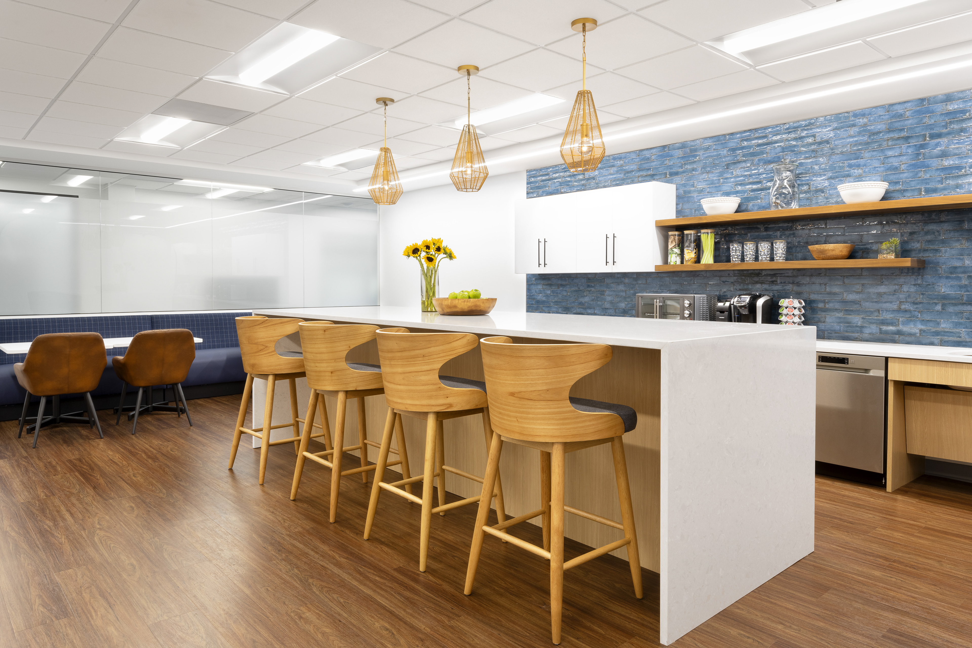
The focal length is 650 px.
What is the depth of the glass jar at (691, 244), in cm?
547.5
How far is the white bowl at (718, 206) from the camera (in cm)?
530.0
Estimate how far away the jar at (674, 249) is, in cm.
551.5
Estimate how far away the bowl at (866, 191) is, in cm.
448.9
